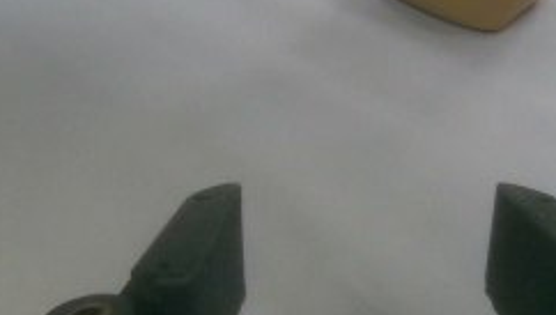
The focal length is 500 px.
Estimate the camera's range to the point at [51, 10]. Report lengths in metres.

Roughly 0.258 m.

Compare the point at [1, 83] with the point at [145, 258]: which one is closer to the camera?

The point at [145, 258] is closer.

Based on this photo, what's the distance between the point at [322, 180] and the point at [543, 274]? Report lengths in metres.

Estimated: 0.098 m.

How far away from the viewer does the point at [543, 274] sit? Report lengths in metres.

Looks like 0.076 m.

